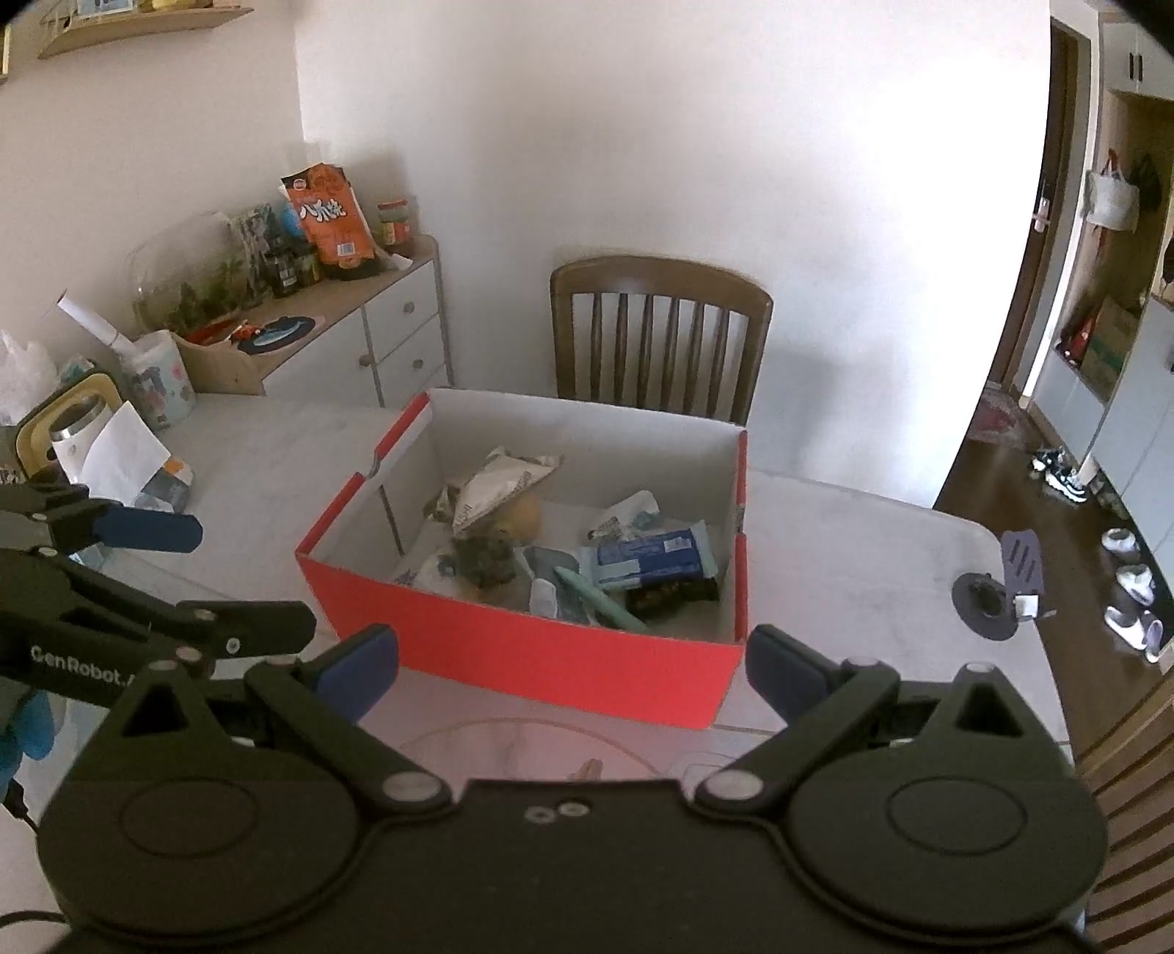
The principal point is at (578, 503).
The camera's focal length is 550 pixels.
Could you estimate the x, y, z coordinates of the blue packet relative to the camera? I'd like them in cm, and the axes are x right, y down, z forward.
[3.7, 4.1, 36.8]
